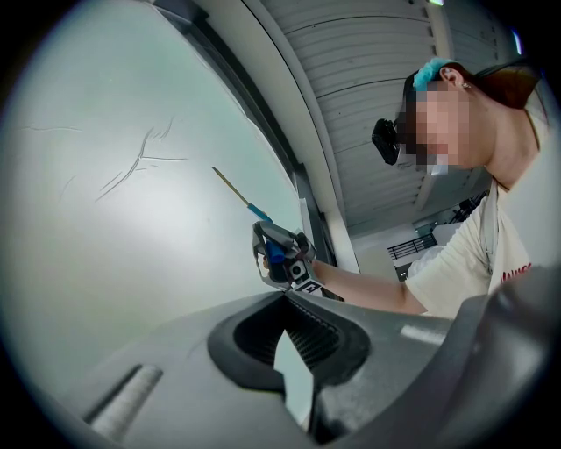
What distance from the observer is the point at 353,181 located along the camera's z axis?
187.8cm

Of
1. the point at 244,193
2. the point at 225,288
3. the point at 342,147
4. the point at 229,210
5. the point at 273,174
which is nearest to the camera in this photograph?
the point at 225,288

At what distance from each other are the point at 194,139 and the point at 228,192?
0.148 m

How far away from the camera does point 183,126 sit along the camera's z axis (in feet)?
0.677

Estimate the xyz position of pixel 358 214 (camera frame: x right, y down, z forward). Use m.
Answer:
(1.619, -0.242, 2.545)

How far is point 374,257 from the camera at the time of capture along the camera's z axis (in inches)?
55.11

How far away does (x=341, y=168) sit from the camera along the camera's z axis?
1707mm

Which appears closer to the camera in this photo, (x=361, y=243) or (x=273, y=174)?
(x=273, y=174)

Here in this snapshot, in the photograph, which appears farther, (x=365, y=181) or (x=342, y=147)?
(x=365, y=181)

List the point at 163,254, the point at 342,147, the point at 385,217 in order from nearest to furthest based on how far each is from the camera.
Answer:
the point at 163,254
the point at 342,147
the point at 385,217

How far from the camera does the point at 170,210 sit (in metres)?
0.165

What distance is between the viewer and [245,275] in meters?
0.277

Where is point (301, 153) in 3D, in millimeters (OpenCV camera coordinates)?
(198, -758, 1260)

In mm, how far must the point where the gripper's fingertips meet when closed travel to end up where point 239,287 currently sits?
184

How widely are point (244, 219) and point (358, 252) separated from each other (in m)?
1.653

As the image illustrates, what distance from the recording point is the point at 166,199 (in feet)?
0.531

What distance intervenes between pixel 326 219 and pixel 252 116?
5.430ft

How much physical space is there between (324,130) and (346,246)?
141.5 centimetres

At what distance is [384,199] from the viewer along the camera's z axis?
2200 mm

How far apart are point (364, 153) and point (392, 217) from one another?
1.955m

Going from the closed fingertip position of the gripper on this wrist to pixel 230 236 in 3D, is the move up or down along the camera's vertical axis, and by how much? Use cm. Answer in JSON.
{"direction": "up", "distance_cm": 3.1}

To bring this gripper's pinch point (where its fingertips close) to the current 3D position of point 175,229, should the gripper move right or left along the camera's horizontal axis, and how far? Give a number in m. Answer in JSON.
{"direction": "left", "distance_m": 0.167}

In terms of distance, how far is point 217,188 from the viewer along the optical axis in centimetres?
27.4

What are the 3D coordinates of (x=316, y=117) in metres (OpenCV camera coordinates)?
(0.326, -1.049, 1.036)

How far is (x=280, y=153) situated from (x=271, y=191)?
0.810 m

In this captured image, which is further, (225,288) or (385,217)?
(385,217)

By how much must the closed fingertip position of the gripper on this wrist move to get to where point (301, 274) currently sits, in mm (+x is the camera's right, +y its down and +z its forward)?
(33, 46, 150)
